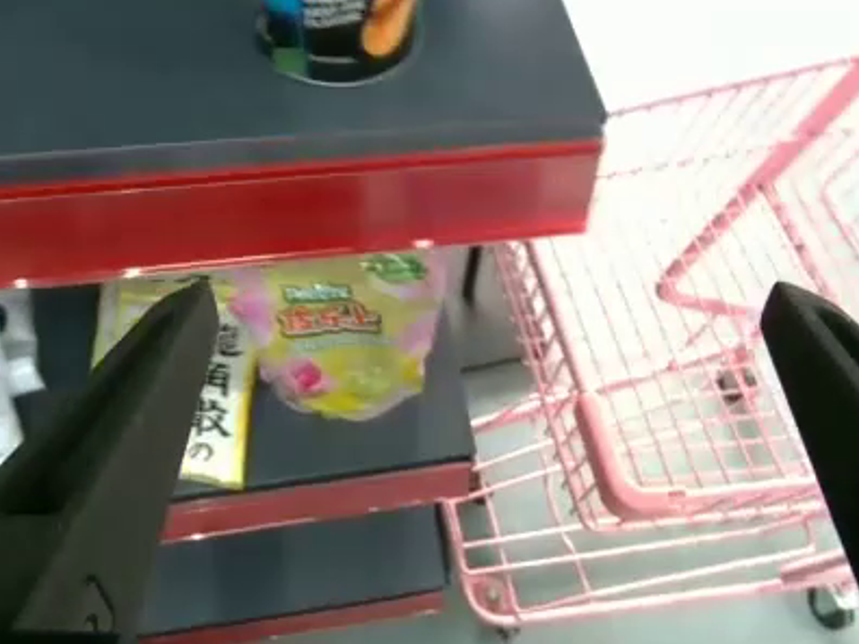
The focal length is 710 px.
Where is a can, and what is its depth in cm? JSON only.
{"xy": [339, 16], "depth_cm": 24.0}
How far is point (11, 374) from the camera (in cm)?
61.2
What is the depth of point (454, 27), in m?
0.287
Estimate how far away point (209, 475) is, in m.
0.603
